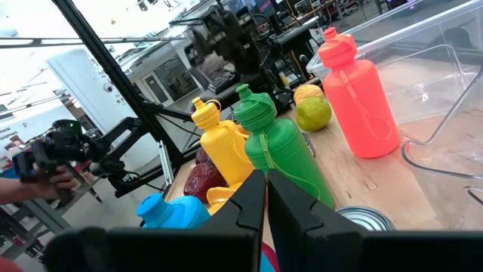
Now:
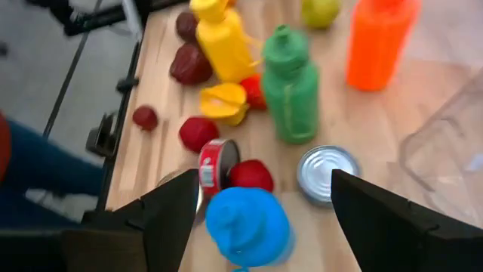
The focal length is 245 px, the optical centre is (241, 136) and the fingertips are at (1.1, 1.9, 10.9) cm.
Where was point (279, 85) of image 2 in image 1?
[257, 141]
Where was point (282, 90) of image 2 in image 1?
[260, 143]
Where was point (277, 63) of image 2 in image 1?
[243, 113]
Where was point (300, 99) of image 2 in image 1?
[282, 149]
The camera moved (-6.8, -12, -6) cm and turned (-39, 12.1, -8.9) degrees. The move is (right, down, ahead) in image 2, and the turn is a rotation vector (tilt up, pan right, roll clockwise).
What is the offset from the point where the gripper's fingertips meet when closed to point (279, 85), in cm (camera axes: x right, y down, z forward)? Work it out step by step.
Match in image 1: (257, 141)
Lens distortion: small
With the camera's turn undone = (257, 141) rotated by (39, -12.1, 8.9) degrees = (215, -57)
Shift in y = -57 - 85 = -142 px
Pixels from centre = -57 - 136 = -193 px
Depth = (focal length * move down - pixels from centre * move ahead) / shift = (245 * (-12) - (-193) * (-6)) / (-142) = (-2940 - 1158) / (-142) = -4098 / (-142) = 28.9 cm
Right of the camera = (x - centre x) * depth / focal length = (279 - 241) * 28.9 / 245 = 4.5 cm
Down from the camera = (y - centre y) * depth / focal length = (85 - 136) * 28.9 / 245 = -6.0 cm
Offset = (right, down, depth) - fingertips = (4.5, -6.0, 28.9) - (1.1, 1.9, 10.9) = (3.4, -7.9, 18.0) cm
Between the fingers? no
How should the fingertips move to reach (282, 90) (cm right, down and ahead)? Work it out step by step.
Match in image 1: (260, 143)
Lens distortion: small
With the camera's turn undone = (260, 143) rotated by (39, -12.1, 8.9) degrees = (218, -52)
Shift in y = -52 - 90 = -142 px
Pixels from centre = -52 - 136 = -188 px
Depth = (focal length * move down - pixels from centre * move ahead) / shift = (245 * (-12) - (-188) * (-6)) / (-142) = (-2940 - 1128) / (-142) = -4068 / (-142) = 28.6 cm
Right of the camera = (x - centre x) * depth / focal length = (282 - 241) * 28.6 / 245 = 4.8 cm
Down from the camera = (y - centre y) * depth / focal length = (90 - 136) * 28.6 / 245 = -5.4 cm
Offset = (right, down, depth) - fingertips = (4.8, -5.4, 28.6) - (1.1, 1.9, 10.9) = (3.7, -7.3, 17.7) cm
Between the fingers? no
